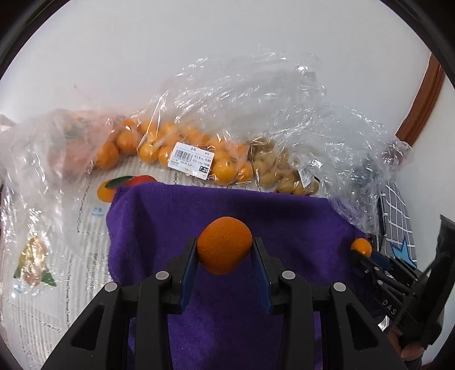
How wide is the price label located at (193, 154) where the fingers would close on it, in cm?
Width-wise, the price label located at (193, 154) comes in at 3.9 cm.

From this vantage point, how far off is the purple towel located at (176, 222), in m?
The estimated depth of the purple towel located at (176, 222) from the camera is 0.182 m.

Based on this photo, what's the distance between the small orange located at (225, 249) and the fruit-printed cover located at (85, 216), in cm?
A string stretched from the small orange located at (225, 249) to the fruit-printed cover located at (85, 216) would measure 17.9 cm.

